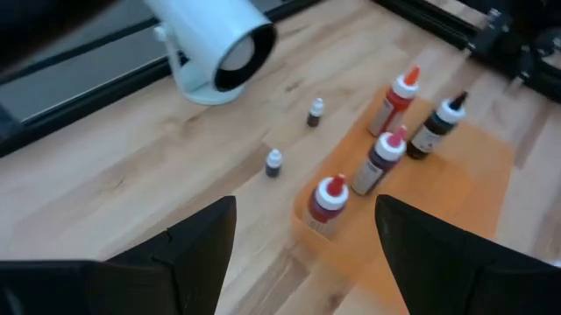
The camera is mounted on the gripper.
gap fingertips the tray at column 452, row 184:
37.4 cm
